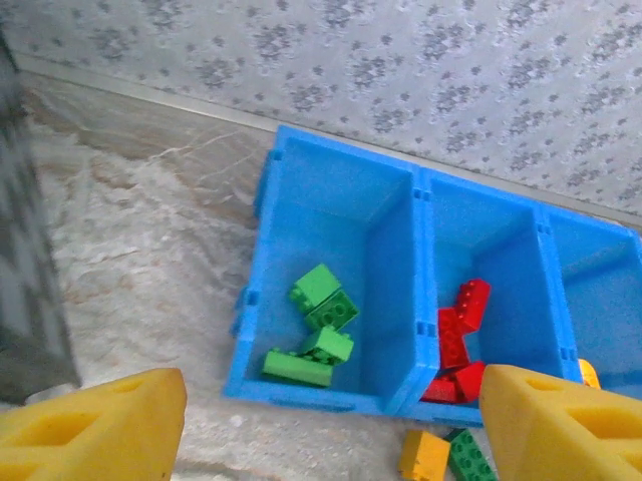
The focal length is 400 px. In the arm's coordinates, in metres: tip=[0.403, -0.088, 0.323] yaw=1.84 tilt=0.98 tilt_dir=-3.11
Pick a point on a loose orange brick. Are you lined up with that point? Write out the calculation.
Loose orange brick: at (423, 456)
Going straight down, the gripper lands at: (216, 433)
Offset right in the picture: about 0.189 m
Offset up in the picture: about -0.017 m
Picture right, in the arm's axes = (cos(yaw), sin(yaw)) = (cos(1.84), sin(1.84)) = (-0.266, 0.964)
Picture up, in the arm's axes = (-sin(yaw), cos(yaw)) = (-0.964, -0.266)
Move = offset right * picture right + offset up * picture up = 0.189 * (-0.266, 0.964) + (-0.017) * (-0.964, -0.266) = (-0.034, 0.187) m
Goal = tip + move = (0.403, -0.088) + (-0.034, 0.187) = (0.369, 0.099) m
Length of the move = sqrt((-0.034)^2 + 0.187^2) = 0.190 m
Lined up (within 0.02 m)? 0.190 >= 0.02, so no
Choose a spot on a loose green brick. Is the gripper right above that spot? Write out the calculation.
Loose green brick: at (469, 456)
Going straight down, the gripper lands at: (216, 433)
Offset right in the picture: about 0.249 m
Offset up in the picture: about -0.017 m
Picture right, in the arm's axes = (cos(yaw), sin(yaw)) = (cos(1.84), sin(1.84)) = (-0.266, 0.964)
Picture up, in the arm's axes = (-sin(yaw), cos(yaw)) = (-0.964, -0.266)
Move = offset right * picture right + offset up * picture up = 0.249 * (-0.266, 0.964) + (-0.017) * (-0.964, -0.266) = (-0.050, 0.245) m
Goal = tip + move = (0.403, -0.088) + (-0.050, 0.245) = (0.353, 0.157) m
Length of the move = sqrt((-0.050)^2 + 0.245^2) = 0.250 m
Lined up (within 0.02 m)? 0.250 >= 0.02, so no
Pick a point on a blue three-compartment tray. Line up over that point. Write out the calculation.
Blue three-compartment tray: at (391, 241)
Going straight down, the gripper lands at: (216, 433)
Offset right in the picture: about 0.147 m
Offset up in the picture: about 0.183 m
Picture right, in the arm's axes = (cos(yaw), sin(yaw)) = (cos(1.84), sin(1.84)) = (-0.266, 0.964)
Picture up, in the arm's axes = (-sin(yaw), cos(yaw)) = (-0.964, -0.266)
Move = offset right * picture right + offset up * picture up = 0.147 * (-0.266, 0.964) + 0.183 * (-0.964, -0.266) = (-0.216, 0.093) m
Goal = tip + move = (0.403, -0.088) + (-0.216, 0.093) = (0.187, 0.005) m
Length of the move = sqrt((-0.216)^2 + 0.093^2) = 0.235 m
Lined up already (within 0.02 m)? 0.235 >= 0.02, so no
